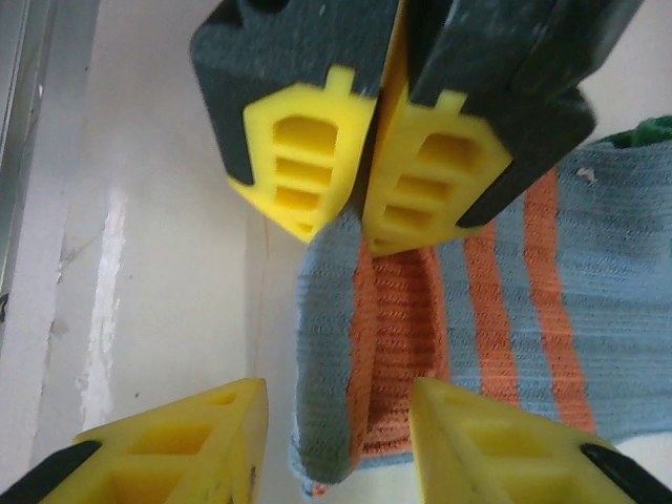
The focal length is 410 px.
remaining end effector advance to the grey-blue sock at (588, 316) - 1.6 inches
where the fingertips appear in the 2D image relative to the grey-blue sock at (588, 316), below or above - Below
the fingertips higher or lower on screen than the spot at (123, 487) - Higher
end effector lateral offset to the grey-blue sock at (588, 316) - Right 3.2 inches
